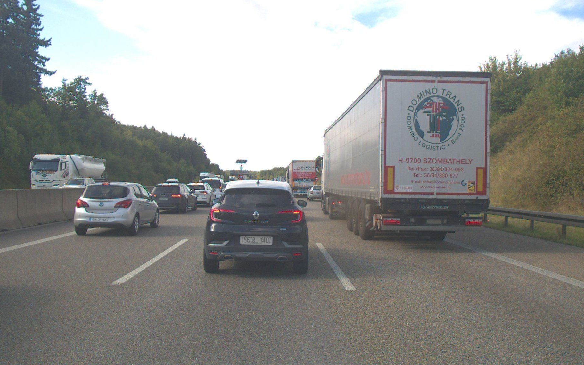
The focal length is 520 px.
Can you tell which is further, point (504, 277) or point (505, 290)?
point (504, 277)

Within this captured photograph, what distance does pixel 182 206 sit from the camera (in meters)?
25.0

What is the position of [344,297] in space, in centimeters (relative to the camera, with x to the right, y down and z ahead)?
(71, 149, 706)

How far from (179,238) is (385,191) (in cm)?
604

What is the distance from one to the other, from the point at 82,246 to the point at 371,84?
757 centimetres

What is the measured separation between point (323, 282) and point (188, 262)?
3.10 m

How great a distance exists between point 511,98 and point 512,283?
48.4 m

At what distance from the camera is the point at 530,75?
176ft

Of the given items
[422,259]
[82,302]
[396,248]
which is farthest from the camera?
[396,248]

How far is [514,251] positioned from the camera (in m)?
12.3

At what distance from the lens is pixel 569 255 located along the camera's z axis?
38.1ft

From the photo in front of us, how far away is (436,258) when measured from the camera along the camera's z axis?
11.2 m

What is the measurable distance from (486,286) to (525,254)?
422cm

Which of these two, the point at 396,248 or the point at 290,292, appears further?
the point at 396,248

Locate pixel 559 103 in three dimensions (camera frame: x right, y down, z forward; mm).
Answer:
(19007, -5351, 36681)

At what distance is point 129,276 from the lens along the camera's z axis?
844cm

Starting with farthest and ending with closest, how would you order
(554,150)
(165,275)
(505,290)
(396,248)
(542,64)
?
(542,64), (554,150), (396,248), (165,275), (505,290)

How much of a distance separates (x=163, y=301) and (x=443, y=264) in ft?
18.9

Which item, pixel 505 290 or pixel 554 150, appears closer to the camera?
pixel 505 290

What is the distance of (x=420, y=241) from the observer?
14.3m

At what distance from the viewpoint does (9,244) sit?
12334 mm

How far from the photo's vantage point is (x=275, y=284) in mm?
7960

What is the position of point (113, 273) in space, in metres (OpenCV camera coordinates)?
(-2.97, 1.44, 8.63)
